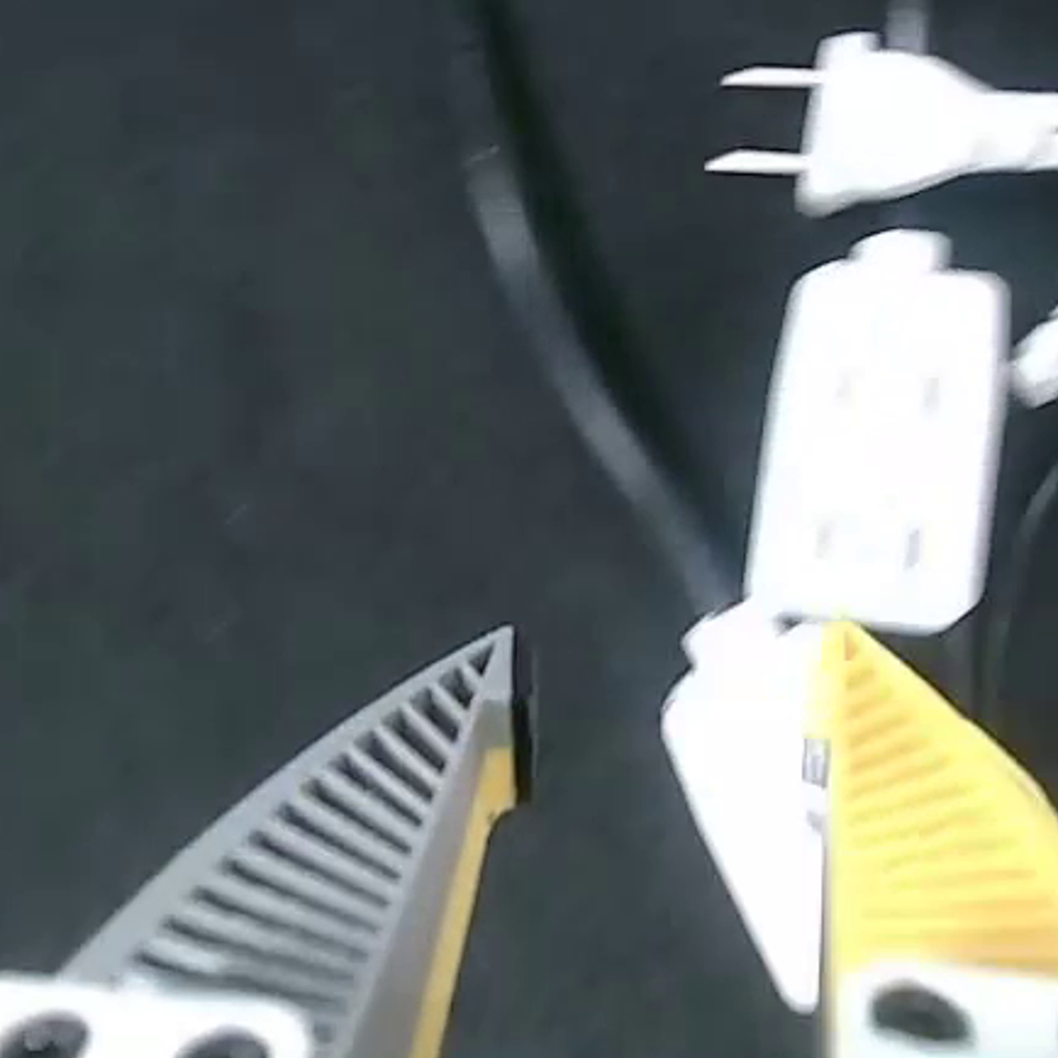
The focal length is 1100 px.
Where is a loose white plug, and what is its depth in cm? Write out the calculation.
Position in the image: (903, 127)
Endpoints: (894, 48), (920, 190)
Apparent span = √((920 - 894)² + (190 - 48)²) = 144 px
Actual span ≈ 2.2 cm
Distance = focal length · actual span / apparent span = 1100 · 2.2 / 144 = 16.8 cm
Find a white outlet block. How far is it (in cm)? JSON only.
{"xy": [881, 442], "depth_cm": 16.2}
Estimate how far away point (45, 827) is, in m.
0.191
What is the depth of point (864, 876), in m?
0.091
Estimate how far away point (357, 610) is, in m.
0.186
